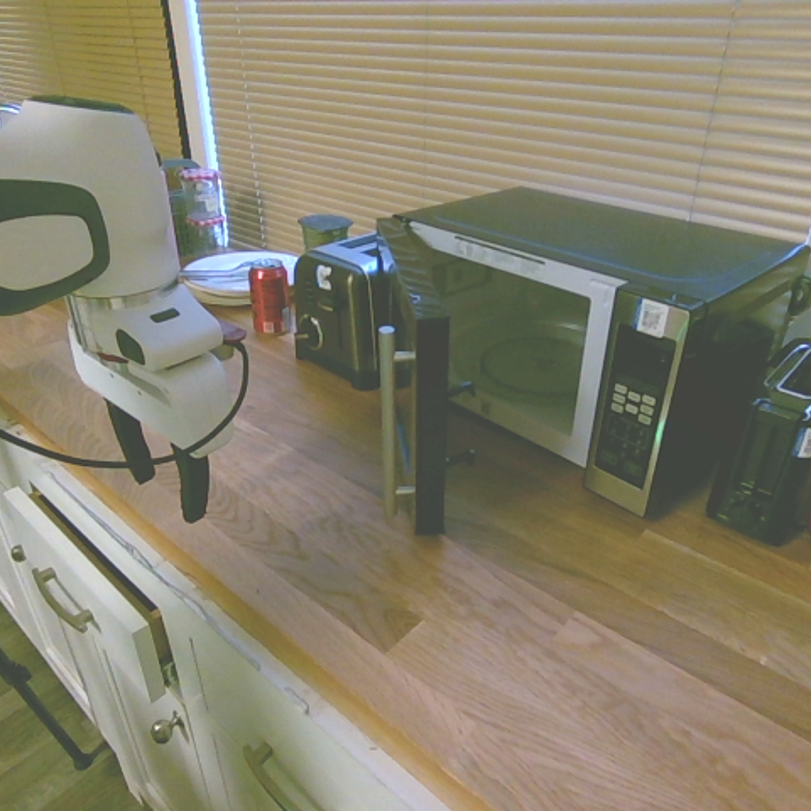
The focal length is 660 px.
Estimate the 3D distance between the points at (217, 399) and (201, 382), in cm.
1.9
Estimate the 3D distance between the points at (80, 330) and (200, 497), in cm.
17.6
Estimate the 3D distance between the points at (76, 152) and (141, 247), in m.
0.074
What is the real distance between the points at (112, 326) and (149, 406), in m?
0.079
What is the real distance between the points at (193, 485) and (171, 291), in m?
0.171
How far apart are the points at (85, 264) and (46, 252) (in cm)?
2.5
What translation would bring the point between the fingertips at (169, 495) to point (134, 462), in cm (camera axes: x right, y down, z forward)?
-3.5, -3.2, 0.4
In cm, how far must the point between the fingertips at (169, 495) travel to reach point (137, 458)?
4.8
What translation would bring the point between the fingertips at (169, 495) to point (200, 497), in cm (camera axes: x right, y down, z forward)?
4.1, -0.4, -3.9
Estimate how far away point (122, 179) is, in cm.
45.5
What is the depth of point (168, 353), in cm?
47.8
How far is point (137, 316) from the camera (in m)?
0.494
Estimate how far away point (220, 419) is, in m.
0.519
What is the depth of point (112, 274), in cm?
47.8
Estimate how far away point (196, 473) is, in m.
0.575
